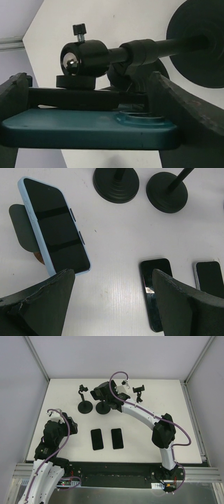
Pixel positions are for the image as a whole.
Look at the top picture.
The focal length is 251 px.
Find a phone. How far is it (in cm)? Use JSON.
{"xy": [88, 131], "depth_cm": 8.5}
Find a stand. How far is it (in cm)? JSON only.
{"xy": [216, 40], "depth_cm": 28.2}
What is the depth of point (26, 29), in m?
0.743
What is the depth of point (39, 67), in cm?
68.2
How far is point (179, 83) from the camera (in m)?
0.345
